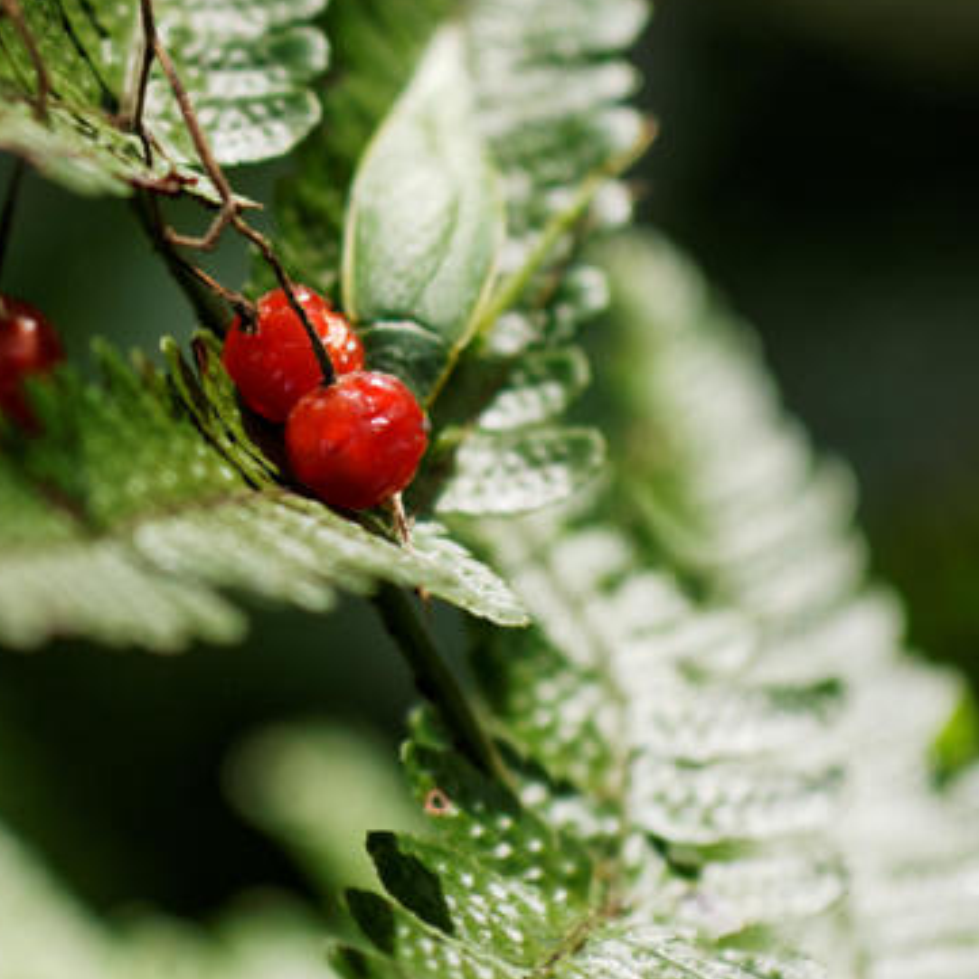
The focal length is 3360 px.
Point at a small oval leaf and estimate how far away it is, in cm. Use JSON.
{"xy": [424, 218], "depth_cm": 19.7}
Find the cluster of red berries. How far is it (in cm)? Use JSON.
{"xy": [17, 343], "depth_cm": 21.0}
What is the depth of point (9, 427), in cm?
20.6
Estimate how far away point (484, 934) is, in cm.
18.1
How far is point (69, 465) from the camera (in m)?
0.201
